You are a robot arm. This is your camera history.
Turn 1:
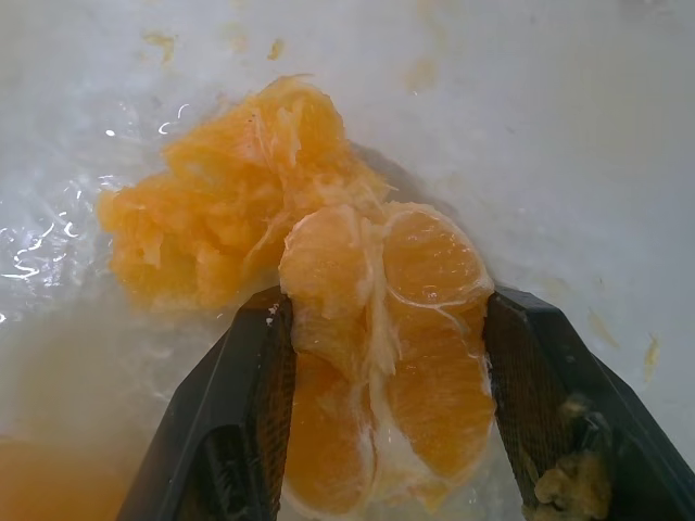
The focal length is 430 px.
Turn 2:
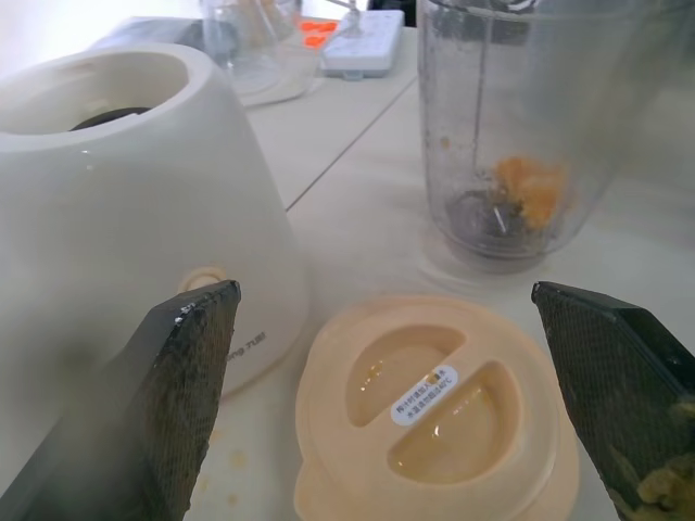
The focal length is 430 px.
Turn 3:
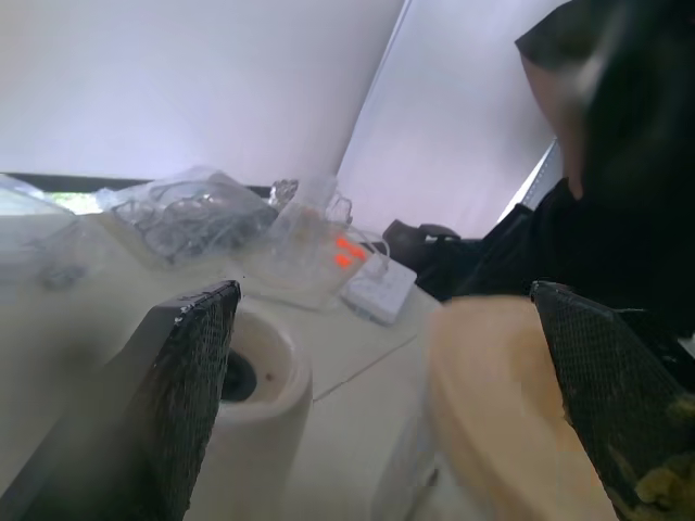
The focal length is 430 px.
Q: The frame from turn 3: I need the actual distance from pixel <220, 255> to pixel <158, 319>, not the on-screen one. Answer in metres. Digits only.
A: 0.543
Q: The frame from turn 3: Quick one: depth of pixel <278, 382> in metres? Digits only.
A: 0.251
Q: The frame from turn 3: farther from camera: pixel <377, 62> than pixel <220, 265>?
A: Yep
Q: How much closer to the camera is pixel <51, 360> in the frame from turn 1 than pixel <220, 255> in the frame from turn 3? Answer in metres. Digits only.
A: 0.501
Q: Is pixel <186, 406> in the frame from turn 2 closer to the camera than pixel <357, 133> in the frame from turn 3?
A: Yep
